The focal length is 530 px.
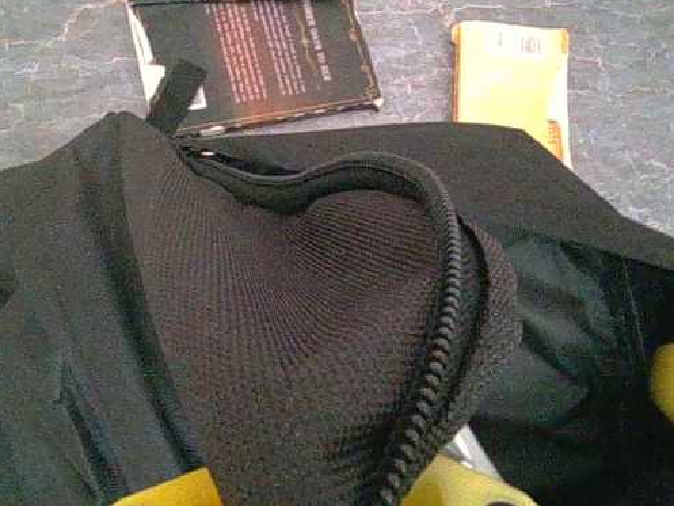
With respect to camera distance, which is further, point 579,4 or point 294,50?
point 579,4

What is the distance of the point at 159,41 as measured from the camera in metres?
0.461

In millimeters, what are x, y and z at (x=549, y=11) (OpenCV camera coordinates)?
(227, -258, 574)

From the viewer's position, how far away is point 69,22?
468 mm

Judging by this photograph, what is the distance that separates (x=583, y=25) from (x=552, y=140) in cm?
17.3

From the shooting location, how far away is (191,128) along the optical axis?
17.80 inches

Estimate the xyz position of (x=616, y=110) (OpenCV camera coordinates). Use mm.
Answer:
(285, -146, 554)

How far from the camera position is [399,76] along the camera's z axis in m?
0.516

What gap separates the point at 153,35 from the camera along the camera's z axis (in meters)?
0.461

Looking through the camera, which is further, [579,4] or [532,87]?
[579,4]

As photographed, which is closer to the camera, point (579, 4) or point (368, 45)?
point (368, 45)

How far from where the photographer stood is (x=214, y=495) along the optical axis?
0.069m

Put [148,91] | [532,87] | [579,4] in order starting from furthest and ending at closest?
[579,4] > [532,87] > [148,91]

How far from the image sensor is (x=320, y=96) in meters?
0.485

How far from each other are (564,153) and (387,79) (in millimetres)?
178

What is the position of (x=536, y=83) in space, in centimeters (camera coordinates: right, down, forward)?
(18.9, -16.1, 51.3)

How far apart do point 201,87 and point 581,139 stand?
1.211ft

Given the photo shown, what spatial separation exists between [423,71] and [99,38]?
305 millimetres

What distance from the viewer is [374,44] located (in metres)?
0.521

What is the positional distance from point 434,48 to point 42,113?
0.371 metres

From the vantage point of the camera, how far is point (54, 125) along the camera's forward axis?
44.0 cm

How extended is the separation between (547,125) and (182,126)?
1.090 feet

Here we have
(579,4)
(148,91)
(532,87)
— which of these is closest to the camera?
(148,91)
